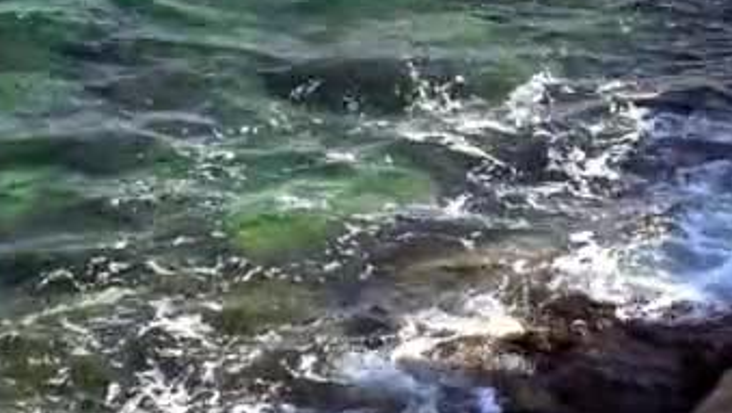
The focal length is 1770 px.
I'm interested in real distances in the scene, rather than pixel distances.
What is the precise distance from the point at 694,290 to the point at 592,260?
1.06m

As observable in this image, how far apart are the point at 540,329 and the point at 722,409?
2.99 metres

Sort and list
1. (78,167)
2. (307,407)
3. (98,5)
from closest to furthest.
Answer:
(307,407) → (78,167) → (98,5)

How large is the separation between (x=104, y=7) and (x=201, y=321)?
682 centimetres

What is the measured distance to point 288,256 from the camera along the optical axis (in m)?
16.6

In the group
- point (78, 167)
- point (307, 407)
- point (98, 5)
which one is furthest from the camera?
point (98, 5)

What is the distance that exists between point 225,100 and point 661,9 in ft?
18.9

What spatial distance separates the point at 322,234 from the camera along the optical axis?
55.5 ft

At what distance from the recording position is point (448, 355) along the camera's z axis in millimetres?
14854

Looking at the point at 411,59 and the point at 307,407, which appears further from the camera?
the point at 411,59

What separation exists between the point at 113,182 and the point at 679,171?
5.76 meters

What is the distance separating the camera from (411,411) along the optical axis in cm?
1428

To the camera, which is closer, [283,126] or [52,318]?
[52,318]

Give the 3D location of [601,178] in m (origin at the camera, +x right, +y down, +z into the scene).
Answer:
(2.40, -0.29, 17.96)

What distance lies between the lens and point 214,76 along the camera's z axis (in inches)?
780

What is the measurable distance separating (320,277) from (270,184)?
1.80 metres

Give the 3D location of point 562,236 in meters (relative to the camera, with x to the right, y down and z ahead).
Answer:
(1.88, 0.29, 16.83)

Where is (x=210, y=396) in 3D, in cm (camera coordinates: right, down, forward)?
(-127, 156, 1460)

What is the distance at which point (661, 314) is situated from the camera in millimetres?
15281

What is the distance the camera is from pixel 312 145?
18480 mm

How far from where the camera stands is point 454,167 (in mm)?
18133

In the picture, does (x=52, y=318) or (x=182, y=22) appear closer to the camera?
(x=52, y=318)

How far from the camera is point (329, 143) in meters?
18.5
